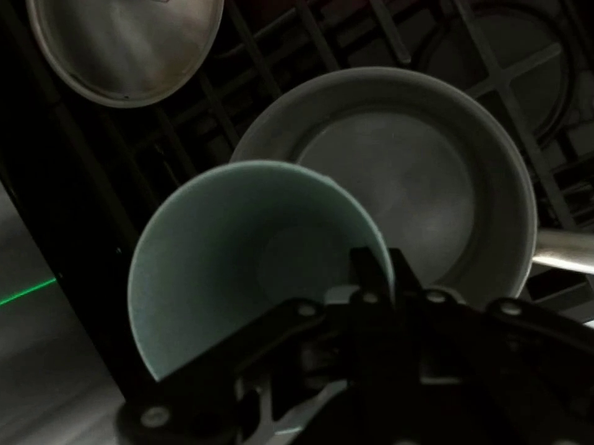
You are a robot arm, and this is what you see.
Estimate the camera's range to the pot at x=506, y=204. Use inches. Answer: 11.4 inches
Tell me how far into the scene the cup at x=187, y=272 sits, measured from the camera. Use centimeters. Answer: 19.8 centimeters
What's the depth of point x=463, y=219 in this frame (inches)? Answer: 13.7 inches
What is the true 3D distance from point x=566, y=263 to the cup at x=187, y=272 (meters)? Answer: 0.211 meters
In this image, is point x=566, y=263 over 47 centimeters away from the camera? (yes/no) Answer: No
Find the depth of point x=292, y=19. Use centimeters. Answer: 38.0 centimeters
